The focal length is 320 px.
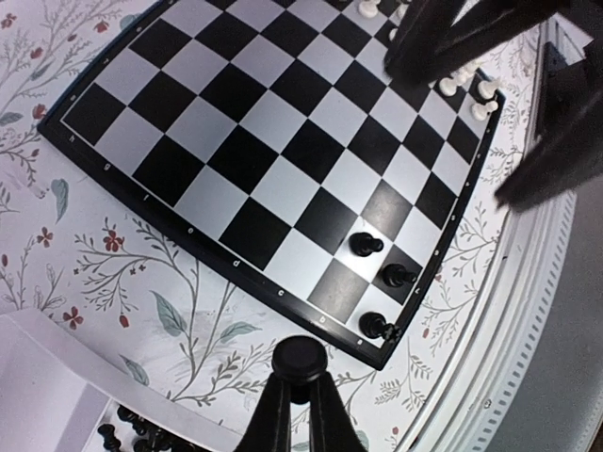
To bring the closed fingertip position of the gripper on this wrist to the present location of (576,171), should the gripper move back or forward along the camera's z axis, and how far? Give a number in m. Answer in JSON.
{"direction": "back", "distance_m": 0.051}

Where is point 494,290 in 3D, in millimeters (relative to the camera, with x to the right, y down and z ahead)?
(181, 64, 256)

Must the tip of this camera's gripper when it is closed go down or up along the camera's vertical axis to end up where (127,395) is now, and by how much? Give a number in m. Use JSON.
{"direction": "down", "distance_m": 0.047}

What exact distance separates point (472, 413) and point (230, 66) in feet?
1.173

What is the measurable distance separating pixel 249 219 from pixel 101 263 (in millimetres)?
98

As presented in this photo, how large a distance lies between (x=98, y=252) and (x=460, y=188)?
261 mm

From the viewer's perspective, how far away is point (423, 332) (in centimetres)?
23.0

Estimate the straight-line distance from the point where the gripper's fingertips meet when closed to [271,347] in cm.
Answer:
11.0

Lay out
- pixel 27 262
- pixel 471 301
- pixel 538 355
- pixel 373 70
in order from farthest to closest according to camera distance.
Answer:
pixel 538 355 → pixel 471 301 → pixel 373 70 → pixel 27 262

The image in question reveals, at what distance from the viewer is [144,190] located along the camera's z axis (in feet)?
0.549

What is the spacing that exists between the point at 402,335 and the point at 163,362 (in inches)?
6.36

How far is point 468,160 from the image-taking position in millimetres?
235

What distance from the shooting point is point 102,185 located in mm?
161

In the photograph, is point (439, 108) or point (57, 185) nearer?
point (57, 185)

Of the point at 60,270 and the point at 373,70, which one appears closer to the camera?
the point at 60,270

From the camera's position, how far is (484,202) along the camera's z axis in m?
0.259

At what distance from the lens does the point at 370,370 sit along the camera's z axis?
216mm

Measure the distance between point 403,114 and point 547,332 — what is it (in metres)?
0.302

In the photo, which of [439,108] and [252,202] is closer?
[252,202]

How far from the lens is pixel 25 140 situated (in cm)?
15.9

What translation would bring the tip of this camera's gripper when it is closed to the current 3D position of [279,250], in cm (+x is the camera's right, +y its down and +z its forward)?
(-1.2, -3.5, 9.3)

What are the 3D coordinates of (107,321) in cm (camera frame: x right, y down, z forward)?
(-11.9, 6.2, 17.0)

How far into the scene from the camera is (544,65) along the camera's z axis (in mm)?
320

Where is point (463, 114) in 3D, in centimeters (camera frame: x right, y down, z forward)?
(13.9, -9.1, 23.8)

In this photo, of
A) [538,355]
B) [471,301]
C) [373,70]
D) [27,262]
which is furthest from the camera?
[538,355]

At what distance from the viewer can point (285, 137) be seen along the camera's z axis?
19.2 cm
